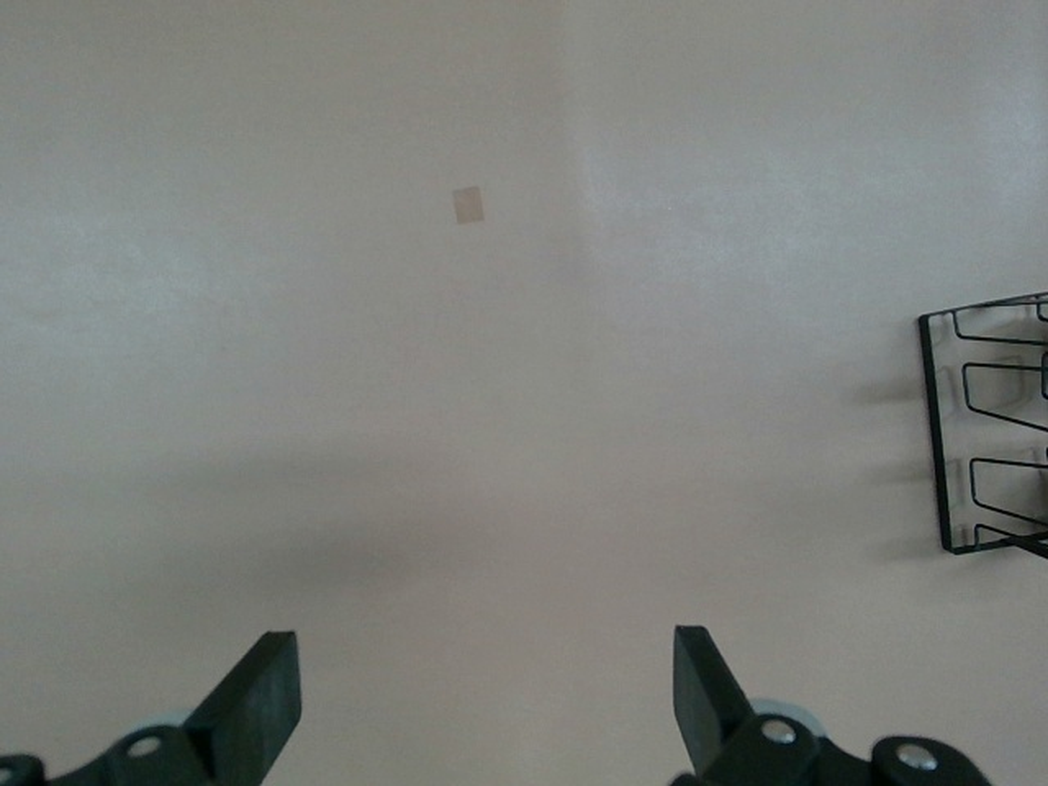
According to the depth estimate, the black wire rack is 574mm from the camera.
